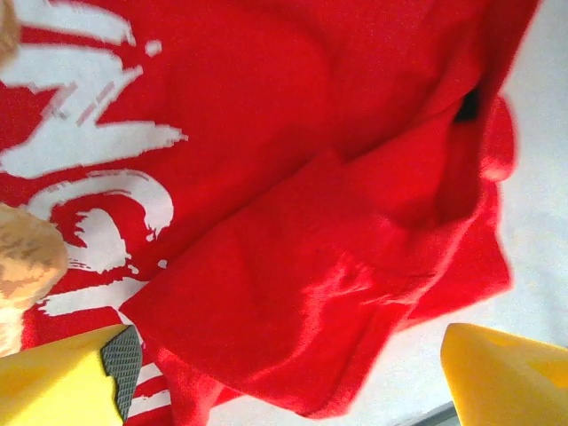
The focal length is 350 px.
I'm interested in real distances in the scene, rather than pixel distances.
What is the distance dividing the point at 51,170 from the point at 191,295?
7.0 cm

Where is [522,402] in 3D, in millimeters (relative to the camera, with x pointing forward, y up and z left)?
(63, -35, -44)

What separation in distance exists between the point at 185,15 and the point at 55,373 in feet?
0.427

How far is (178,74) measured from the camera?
141 millimetres

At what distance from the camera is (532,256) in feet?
0.808

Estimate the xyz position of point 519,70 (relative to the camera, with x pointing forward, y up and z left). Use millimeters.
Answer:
(205, 84, -139)

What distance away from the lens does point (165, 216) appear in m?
0.147

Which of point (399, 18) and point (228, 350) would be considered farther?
point (399, 18)

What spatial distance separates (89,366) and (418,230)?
13.3 centimetres

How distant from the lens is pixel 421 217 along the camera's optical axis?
0.164m

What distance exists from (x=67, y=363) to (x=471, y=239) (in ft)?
0.713

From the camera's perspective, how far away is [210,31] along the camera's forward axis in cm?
14.2

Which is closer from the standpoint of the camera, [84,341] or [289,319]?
[84,341]

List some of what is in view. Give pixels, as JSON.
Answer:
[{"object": "red inside-out t-shirt", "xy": [294, 223]}]

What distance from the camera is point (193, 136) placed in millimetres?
147

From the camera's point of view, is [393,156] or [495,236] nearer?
[393,156]

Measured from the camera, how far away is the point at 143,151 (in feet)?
0.459

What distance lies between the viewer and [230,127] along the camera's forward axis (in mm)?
151
